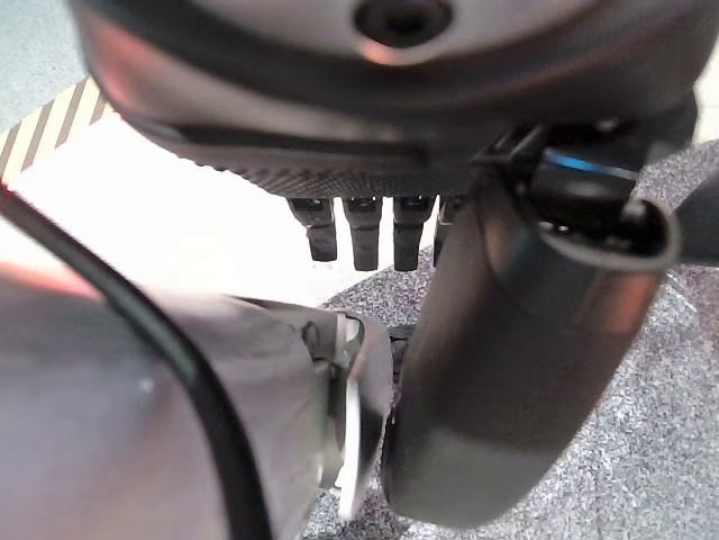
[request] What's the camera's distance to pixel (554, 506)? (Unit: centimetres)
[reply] about 37.3 cm
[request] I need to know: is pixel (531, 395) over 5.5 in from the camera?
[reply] no
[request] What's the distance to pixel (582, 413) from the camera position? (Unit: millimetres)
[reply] about 63 mm
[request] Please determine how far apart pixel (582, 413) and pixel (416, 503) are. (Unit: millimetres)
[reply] about 50 mm
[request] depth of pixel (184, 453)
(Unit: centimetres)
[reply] about 7.2 cm
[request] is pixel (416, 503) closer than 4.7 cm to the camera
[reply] no
